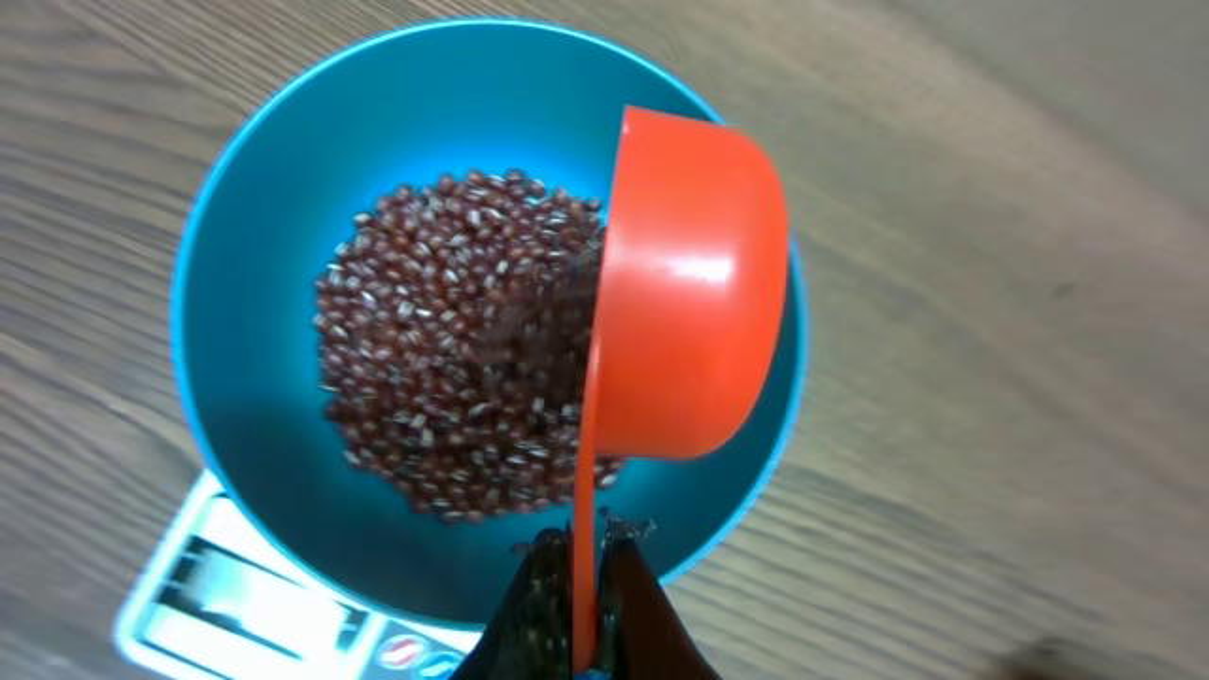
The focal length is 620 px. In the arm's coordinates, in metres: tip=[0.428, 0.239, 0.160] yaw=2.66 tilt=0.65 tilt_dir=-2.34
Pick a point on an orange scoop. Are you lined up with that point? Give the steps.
Orange scoop: at (690, 293)
Spot straight below the gripper: (527, 505)
Gap right in the picture ≈ 0.013 m
Gap up in the picture ≈ 0.042 m
Picture right, in the arm's axes = (cos(yaw), sin(yaw)) = (cos(2.66), sin(2.66)) = (-0.886, 0.463)
Picture up, in the arm's axes = (-sin(yaw), cos(yaw)) = (-0.463, -0.886)
Move = gap right × picture right + gap up × picture up = 0.013 × (-0.886, 0.463) + 0.042 × (-0.463, -0.886) = (-0.031, -0.031) m
Target = tip + move = (0.428, 0.239) + (-0.031, -0.031) = (0.397, 0.208) m
Length of the move = √((-0.031)² + (-0.031)²) = 0.044 m
Lined up (within 0.02 m)? 0.044 ≥ 0.02, so no
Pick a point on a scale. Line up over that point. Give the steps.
Scale: at (229, 614)
Spot straight below the gripper: (527, 505)
Gap right in the picture ≈ -0.097 m
Gap up in the picture ≈ -0.038 m
Picture right, in the arm's axes = (cos(yaw), sin(yaw)) = (cos(2.66), sin(2.66)) = (-0.886, 0.463)
Picture up, in the arm's axes = (-sin(yaw), cos(yaw)) = (-0.463, -0.886)
Move = gap right × picture right + gap up × picture up = -0.097 × (-0.886, 0.463) + (-0.038) × (-0.463, -0.886) = (0.104, -0.011) m
Target = tip + move = (0.428, 0.239) + (0.104, -0.011) = (0.532, 0.228) m
Length of the move = √(0.104² + (-0.011)²) = 0.105 m
Lined up already (within 0.02 m)? 0.105 ≥ 0.02, so no
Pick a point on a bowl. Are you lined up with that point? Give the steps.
Bowl: at (473, 93)
Spot straight below the gripper: (527, 505)
Gap right in the picture ≈ -0.025 m
Gap up in the picture ≈ 0.129 m
Picture right, in the arm's axes = (cos(yaw), sin(yaw)) = (cos(2.66), sin(2.66)) = (-0.886, 0.463)
Picture up, in the arm's axes = (-sin(yaw), cos(yaw)) = (-0.463, -0.886)
Move = gap right × picture right + gap up × picture up = -0.025 × (-0.886, 0.463) + 0.129 × (-0.463, -0.886) = (-0.038, -0.126) m
Target = tip + move = (0.428, 0.239) + (-0.038, -0.126) = (0.390, 0.113) m
Length of the move = √((-0.038)² + (-0.126)²) = 0.132 m
Lined up (within 0.02 m)? 0.132 ≥ 0.02, so no
